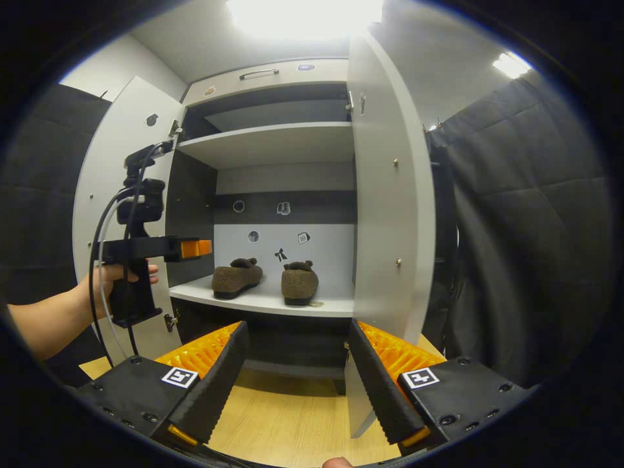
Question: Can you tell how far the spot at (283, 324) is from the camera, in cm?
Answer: Looks like 64.2 cm.

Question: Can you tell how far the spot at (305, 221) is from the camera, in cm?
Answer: Looks like 67.6 cm.

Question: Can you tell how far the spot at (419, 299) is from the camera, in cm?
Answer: Looks like 12.9 cm.

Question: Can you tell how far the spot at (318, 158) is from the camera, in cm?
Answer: Looks like 63.3 cm.

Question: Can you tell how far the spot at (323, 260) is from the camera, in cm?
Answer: Looks like 67.0 cm.

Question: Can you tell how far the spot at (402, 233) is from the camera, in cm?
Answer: Looks like 16.1 cm.

